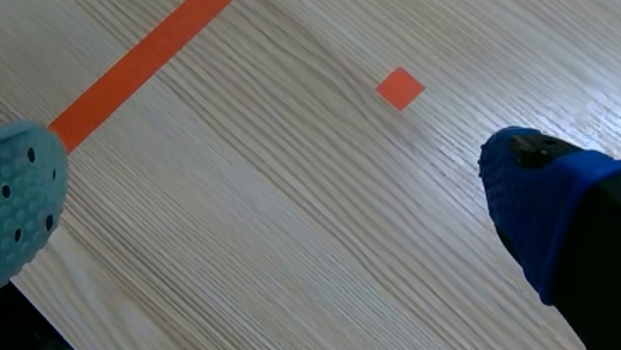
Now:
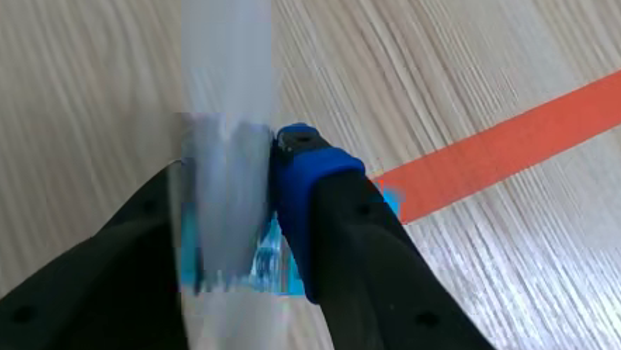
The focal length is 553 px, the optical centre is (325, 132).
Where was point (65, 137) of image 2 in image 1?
out of view
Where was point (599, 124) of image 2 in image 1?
out of view
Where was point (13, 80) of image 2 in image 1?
out of view
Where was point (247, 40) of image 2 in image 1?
out of view
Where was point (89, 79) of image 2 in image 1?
out of view
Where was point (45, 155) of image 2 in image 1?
out of view
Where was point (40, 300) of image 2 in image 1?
on the gripper
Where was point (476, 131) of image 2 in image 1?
out of view
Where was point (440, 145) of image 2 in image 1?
out of view
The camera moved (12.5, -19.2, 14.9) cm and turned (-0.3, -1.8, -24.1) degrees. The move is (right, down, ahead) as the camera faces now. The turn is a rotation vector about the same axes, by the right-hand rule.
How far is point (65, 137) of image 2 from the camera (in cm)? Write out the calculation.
Same point in image 1: out of view, so can't triangulate
Depth ≈ 20.4 cm
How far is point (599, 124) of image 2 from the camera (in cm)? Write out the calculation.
Same point in image 1: out of view, so can't triangulate
Depth ≈ 22.7 cm
